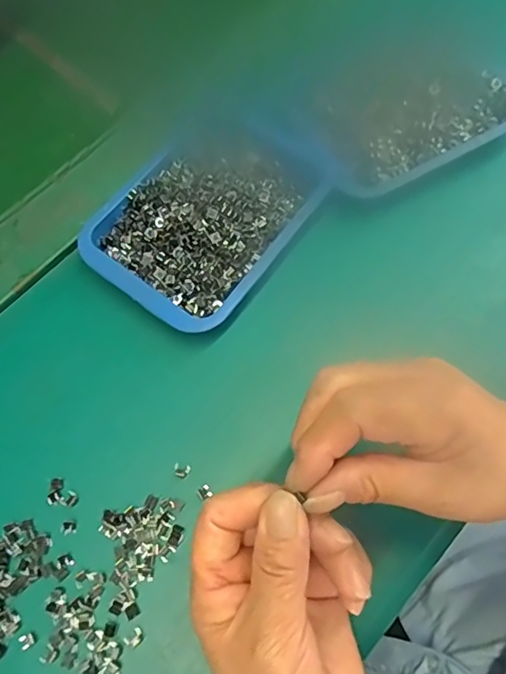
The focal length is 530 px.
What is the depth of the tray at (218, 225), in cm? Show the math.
Endpoints: (286, 139), (148, 311)
True span ≈ 15.0 cm
Apparent span = √((286 - 148)² + (311 - 139)²) = 221 px
Distance from the camera = focal length · true span / apparent span = 530 · 15.0 / 221 = 36.0 cm
